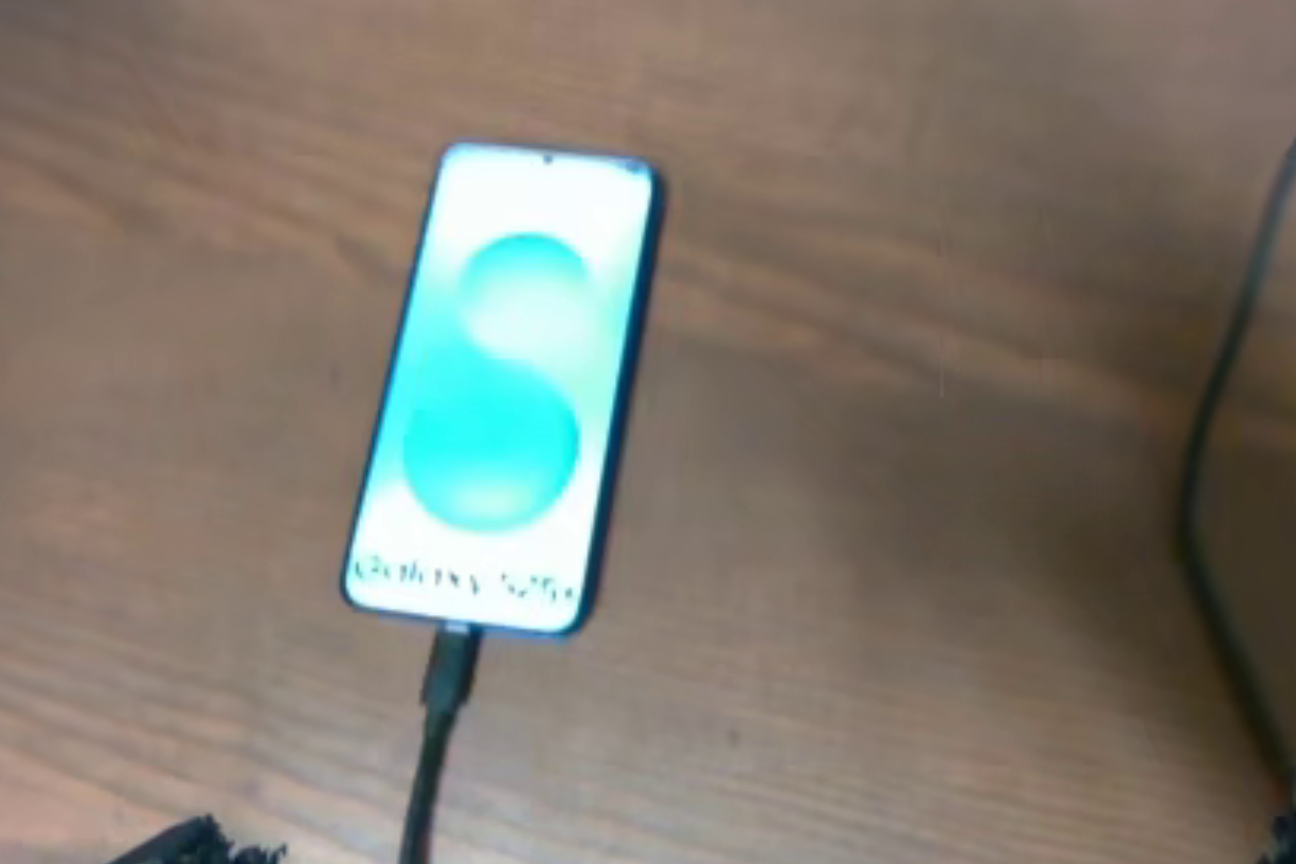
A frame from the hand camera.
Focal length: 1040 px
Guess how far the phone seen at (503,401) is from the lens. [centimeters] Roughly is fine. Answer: about 32 centimeters
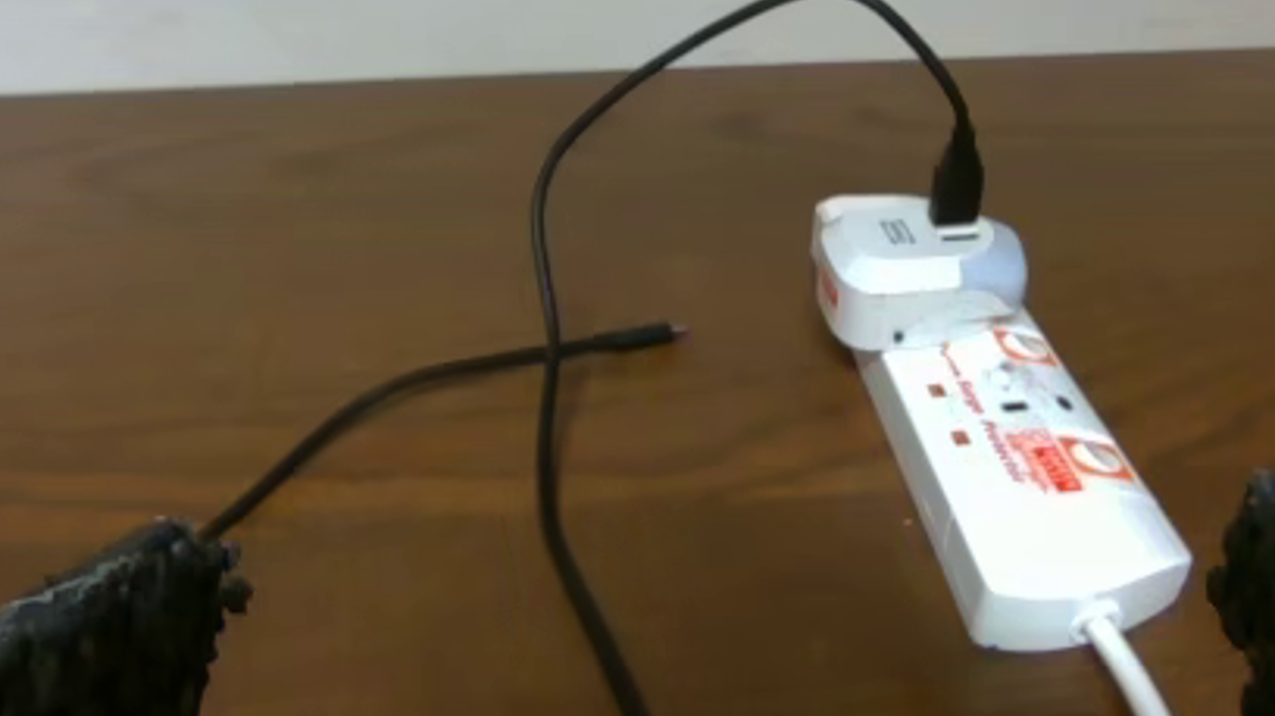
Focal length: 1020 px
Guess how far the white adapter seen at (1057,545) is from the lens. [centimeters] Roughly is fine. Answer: about 28 centimeters
